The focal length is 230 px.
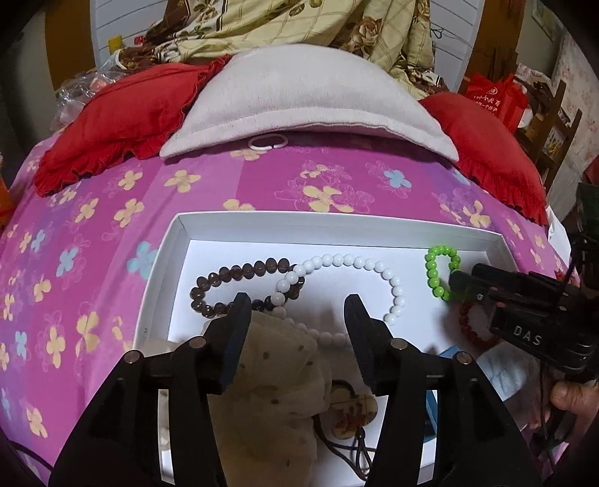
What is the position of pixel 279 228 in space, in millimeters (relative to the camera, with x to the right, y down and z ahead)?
(-13, -13, 180)

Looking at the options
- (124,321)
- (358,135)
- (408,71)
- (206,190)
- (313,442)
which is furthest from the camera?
(408,71)

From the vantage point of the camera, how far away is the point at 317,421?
0.371ft

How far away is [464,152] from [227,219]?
40.8cm

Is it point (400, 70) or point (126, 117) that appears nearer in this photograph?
point (126, 117)

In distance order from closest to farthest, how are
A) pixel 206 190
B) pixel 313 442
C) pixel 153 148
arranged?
pixel 313 442 → pixel 206 190 → pixel 153 148

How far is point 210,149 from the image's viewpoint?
26.6cm

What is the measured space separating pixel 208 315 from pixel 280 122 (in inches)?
8.59

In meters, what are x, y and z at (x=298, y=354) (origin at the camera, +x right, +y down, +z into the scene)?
(0.001, 0.059, 0.116)

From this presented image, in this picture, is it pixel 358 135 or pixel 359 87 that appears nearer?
pixel 359 87

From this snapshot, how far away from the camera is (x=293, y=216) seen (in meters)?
0.173

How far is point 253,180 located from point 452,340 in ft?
0.822

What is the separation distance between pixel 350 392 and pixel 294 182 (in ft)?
0.665

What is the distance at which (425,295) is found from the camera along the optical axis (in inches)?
6.90

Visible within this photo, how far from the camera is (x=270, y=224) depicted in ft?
0.582

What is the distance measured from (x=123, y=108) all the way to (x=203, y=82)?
134 millimetres

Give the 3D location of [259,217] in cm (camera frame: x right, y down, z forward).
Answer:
(-2.8, -2.1, 17.2)

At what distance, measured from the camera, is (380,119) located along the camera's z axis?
0.813 ft

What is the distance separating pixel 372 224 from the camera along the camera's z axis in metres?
0.181

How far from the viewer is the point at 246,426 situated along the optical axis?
0.297ft

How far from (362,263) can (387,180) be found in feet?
0.444

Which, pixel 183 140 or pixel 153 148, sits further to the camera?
pixel 153 148

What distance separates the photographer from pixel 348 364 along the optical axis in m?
0.140
